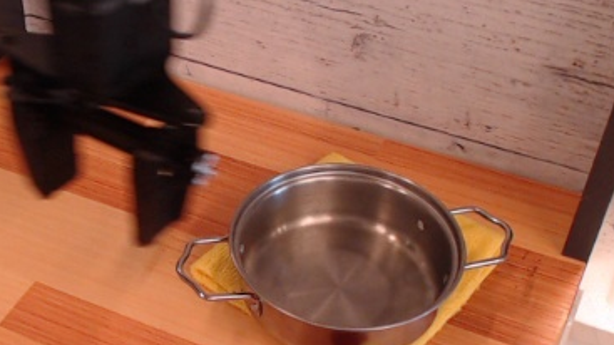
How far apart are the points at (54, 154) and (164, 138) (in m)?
0.07
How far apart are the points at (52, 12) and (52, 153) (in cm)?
7.7
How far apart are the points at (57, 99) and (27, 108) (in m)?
0.01
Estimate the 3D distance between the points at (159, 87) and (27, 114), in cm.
6.2
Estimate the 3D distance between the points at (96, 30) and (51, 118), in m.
0.07
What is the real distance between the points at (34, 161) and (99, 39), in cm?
8.1
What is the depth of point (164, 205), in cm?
39.7
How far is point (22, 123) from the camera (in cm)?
42.0
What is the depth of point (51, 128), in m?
0.44
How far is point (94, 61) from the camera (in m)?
0.38
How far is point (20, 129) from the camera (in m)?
0.42
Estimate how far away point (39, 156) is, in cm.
43.1
